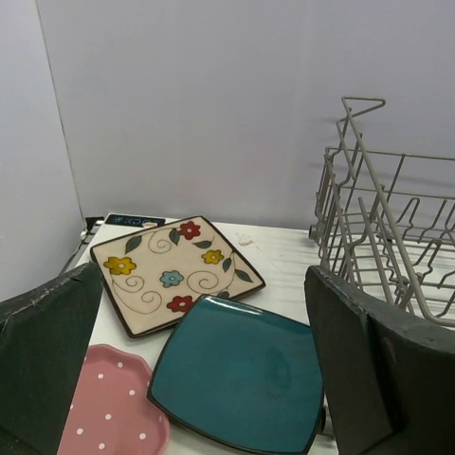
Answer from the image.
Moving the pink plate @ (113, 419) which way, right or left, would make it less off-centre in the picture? right
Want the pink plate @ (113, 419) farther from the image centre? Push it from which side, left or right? right
